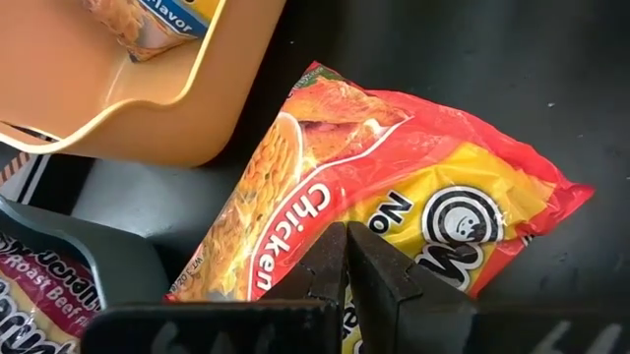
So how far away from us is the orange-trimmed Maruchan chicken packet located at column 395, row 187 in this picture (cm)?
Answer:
Its depth is about 10.0 cm.
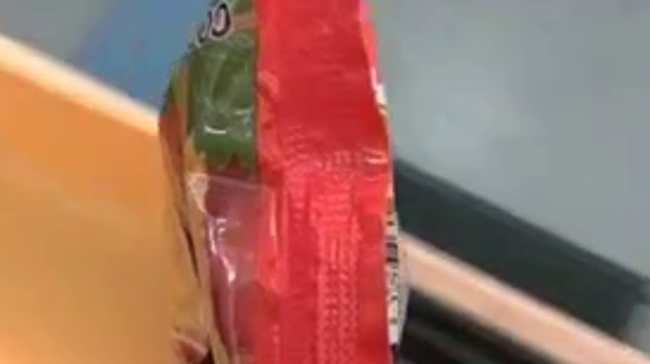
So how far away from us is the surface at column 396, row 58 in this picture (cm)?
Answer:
Its depth is about 130.5 cm.
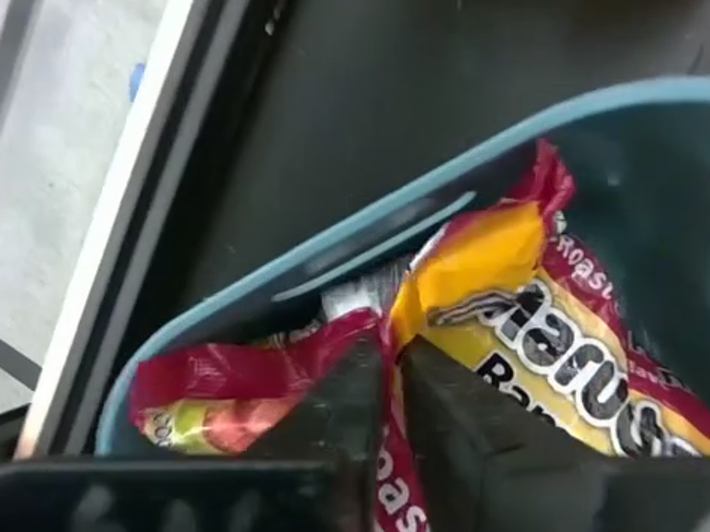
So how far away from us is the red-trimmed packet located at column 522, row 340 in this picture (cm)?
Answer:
Its depth is about 10.3 cm.
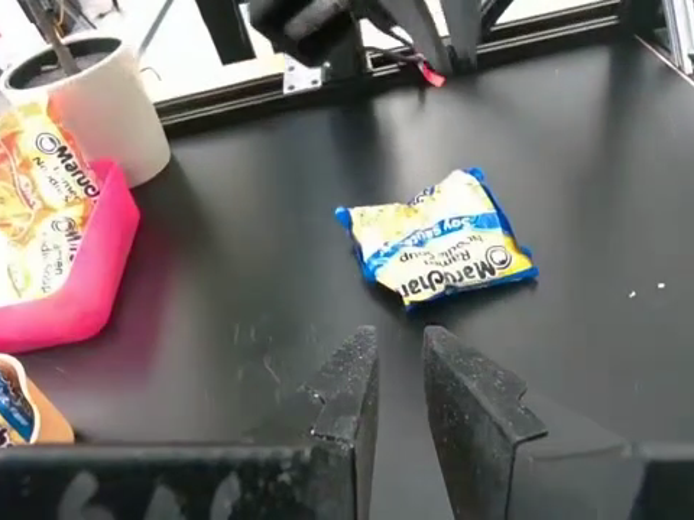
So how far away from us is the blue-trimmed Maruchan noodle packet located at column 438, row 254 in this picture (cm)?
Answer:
Its depth is about 33.7 cm.
